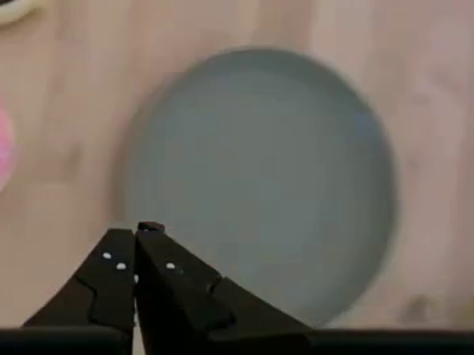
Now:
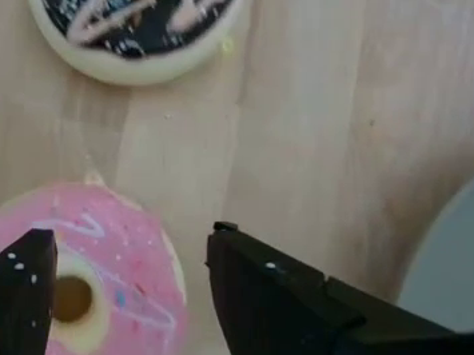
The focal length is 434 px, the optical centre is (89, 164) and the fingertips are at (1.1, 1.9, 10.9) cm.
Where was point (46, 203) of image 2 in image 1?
out of view
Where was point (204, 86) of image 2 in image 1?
[32, 29]
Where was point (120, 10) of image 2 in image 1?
out of view
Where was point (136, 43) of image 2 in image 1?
out of view
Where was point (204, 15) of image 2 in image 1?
out of view
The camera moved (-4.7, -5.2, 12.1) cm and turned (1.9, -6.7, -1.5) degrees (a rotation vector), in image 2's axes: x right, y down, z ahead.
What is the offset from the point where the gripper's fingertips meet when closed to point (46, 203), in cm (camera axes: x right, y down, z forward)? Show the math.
Match in image 1: out of view, so can't triangulate
Depth by eye ≈ 15.6 cm
Right of the camera = (x − centre x) × depth ÷ focal length = (46 − 89) × 15.6 ÷ 434 = -1.5 cm
Down from the camera = (y − centre y) × depth ÷ focal length = (203 − 164) × 15.6 ÷ 434 = 1.4 cm
Offset = (right, down, depth) − fingertips = (-1.5, 1.4, 15.6) − (1.1, 1.9, 10.9) = (-2.6, -0.5, 4.7) cm
If I closed now, would that point be between the fingertips? no
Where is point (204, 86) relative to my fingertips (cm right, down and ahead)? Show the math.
Match in image 1: (32, 29)
Lens distortion: small
Corrected for the turn = (32, 29) rotated by (-1.9, 6.7, 1.5) degrees = (87, 45)
Disparity in x = 87 − 204 = -117 px
Pixels from centre = 87 − 89 = -2 px
Depth = (focal length × move right − pixels from centre × move ahead) ÷ disparity = (434 × (-4.7) − (-2) × 12.1) ÷ (-117) = (-2039.8 − (-24.2)) ÷ (-117) = -2015.6 ÷ (-117) = 17.2 cm
Right of the camera = (x − centre x) × depth ÷ focal length = (204 − 89) × 17.2 ÷ 434 = 4.6 cm
Down from the camera = (y − centre y) × depth ÷ focal length = (86 − 164) × 17.2 ÷ 434 = -3.1 cm
Offset = (right, down, depth) − fingertips = (4.6, -3.1, 17.2) − (1.1, 1.9, 10.9) = (3.5, -5.0, 6.3) cm
If I closed now, would that point be between the fingertips? no
